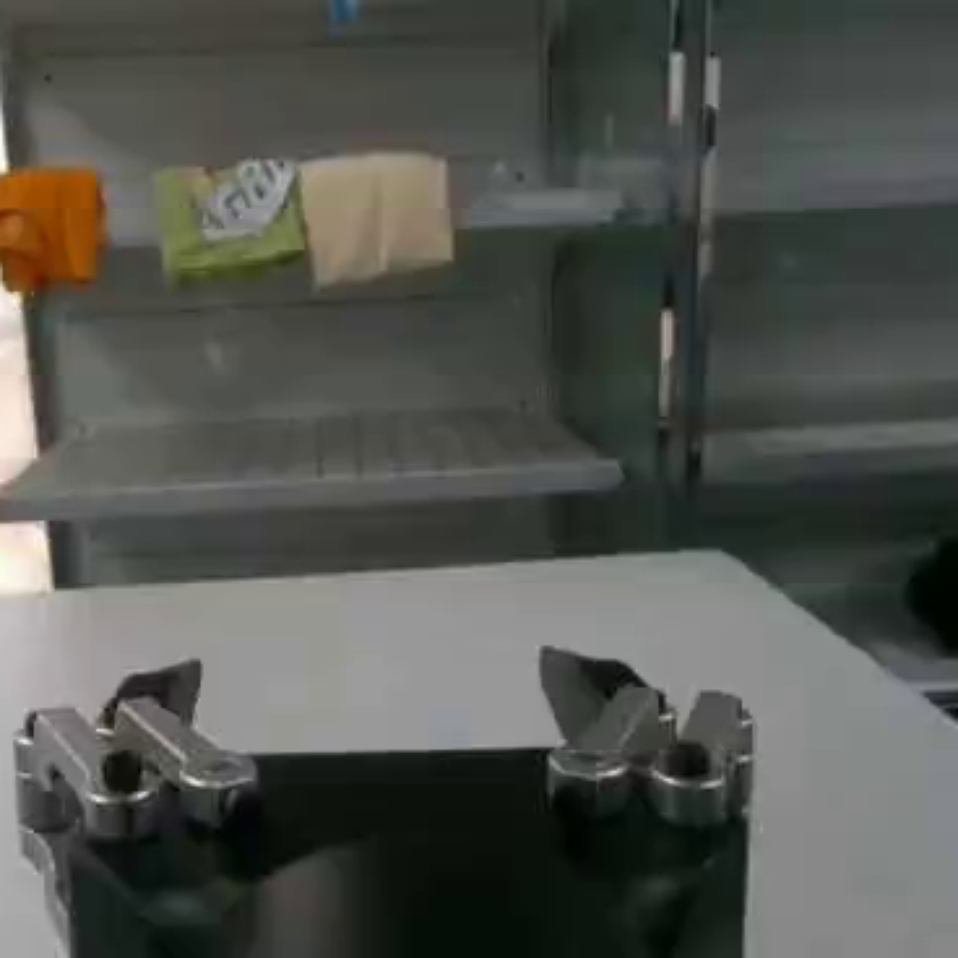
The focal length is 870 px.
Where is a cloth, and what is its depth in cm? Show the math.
Pixel: (378, 193)
Endpoints: (308, 225), (448, 205)
Apparent size = √((448 - 308)² + (225 - 205)²) = 141 px
True size ≈ 18.2 cm
Distance from the camera = focal length · true size / apparent size = 870 · 18.2 / 141 = 112.3 cm
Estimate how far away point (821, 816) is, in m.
0.366
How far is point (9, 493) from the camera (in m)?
1.220
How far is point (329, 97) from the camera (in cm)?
145.6
